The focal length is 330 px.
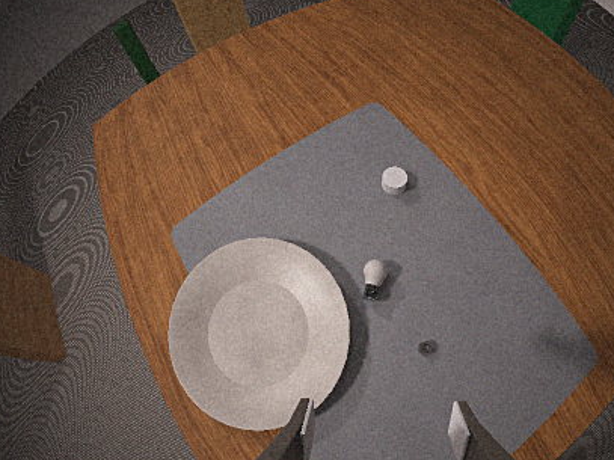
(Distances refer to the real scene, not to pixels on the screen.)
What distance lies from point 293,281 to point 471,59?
0.540 m

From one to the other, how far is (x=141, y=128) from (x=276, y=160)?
322mm

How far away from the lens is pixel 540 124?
17.94 inches

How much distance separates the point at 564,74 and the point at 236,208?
0.713 metres

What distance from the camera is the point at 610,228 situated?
14.19 inches

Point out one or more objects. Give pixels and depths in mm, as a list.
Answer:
- bulb (373, 278): 369 mm
- plate (258, 332): 387 mm
- cap (394, 180): 424 mm

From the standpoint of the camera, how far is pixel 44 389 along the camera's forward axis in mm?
1405

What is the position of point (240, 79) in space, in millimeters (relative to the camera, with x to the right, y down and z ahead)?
(-137, -292, 593)

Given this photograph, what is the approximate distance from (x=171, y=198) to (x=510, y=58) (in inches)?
27.39

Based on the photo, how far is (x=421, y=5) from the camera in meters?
0.643

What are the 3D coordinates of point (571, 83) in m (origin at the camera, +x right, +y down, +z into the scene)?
(0.527, -0.343, 0.493)

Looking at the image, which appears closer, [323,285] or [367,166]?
[323,285]

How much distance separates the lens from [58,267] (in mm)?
1702

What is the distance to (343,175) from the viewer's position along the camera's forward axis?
0.461 metres

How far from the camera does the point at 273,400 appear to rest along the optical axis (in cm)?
34.5

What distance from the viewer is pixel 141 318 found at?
428mm

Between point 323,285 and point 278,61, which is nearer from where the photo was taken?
point 323,285
